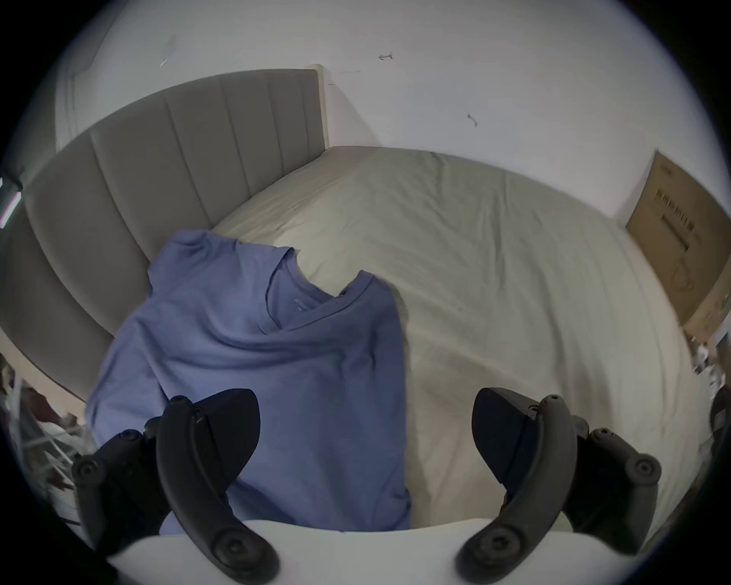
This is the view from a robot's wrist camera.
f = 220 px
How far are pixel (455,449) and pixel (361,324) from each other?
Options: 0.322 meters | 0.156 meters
0.156 meters
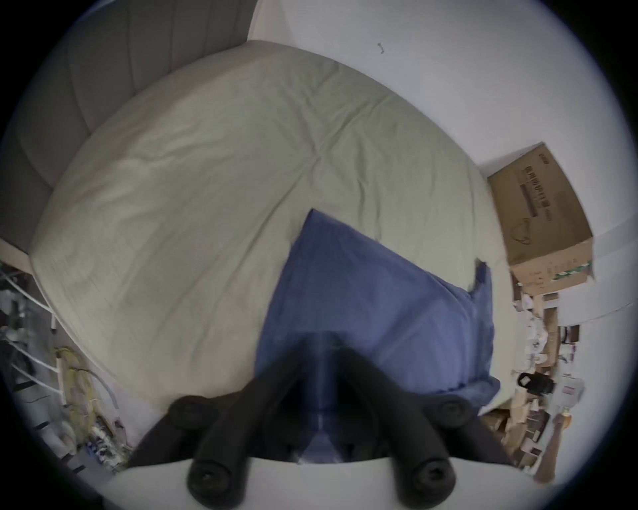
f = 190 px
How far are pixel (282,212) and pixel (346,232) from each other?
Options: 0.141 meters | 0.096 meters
0.096 meters
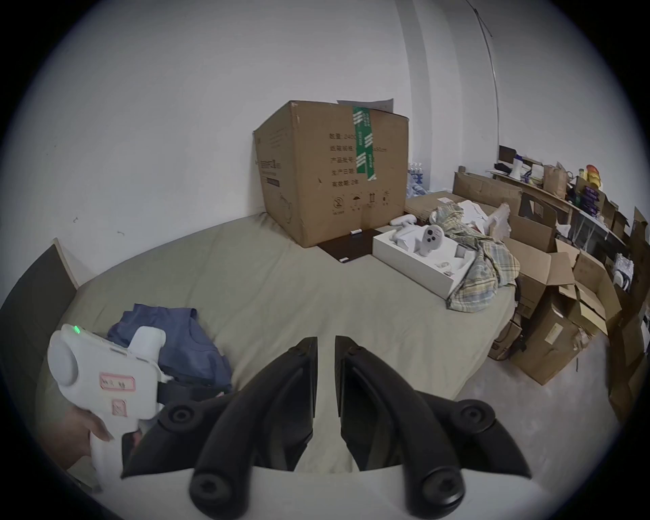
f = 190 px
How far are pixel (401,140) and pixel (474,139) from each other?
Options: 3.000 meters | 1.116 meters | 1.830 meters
1.830 meters
